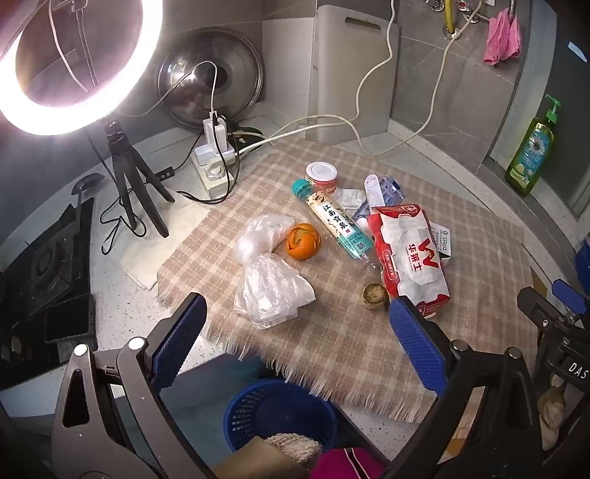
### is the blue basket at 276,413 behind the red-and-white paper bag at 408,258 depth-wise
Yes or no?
Yes.

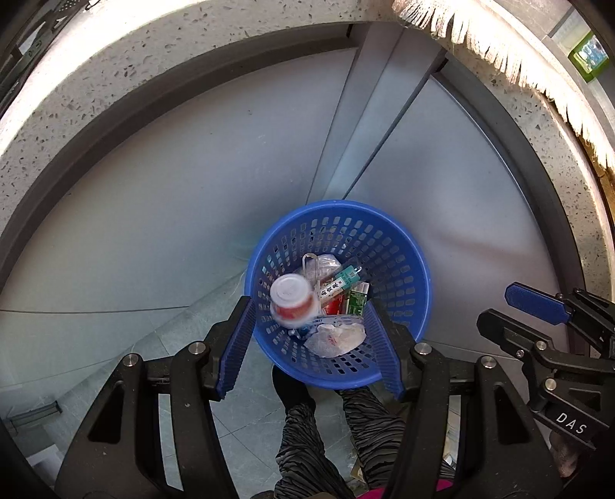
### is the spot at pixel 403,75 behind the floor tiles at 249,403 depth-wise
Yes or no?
No.

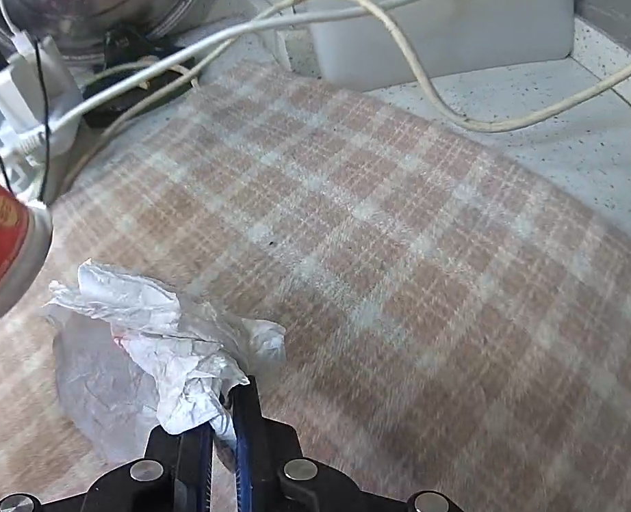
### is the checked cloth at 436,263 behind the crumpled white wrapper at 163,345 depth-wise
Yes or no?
Yes.

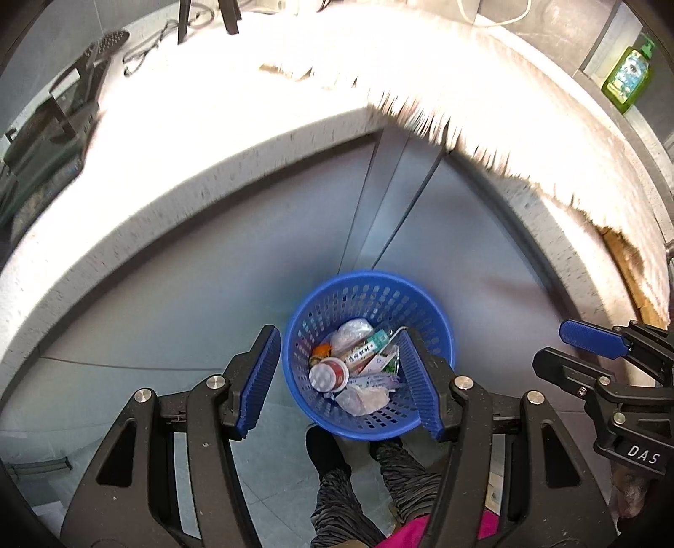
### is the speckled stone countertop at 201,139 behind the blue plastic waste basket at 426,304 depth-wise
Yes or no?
No.

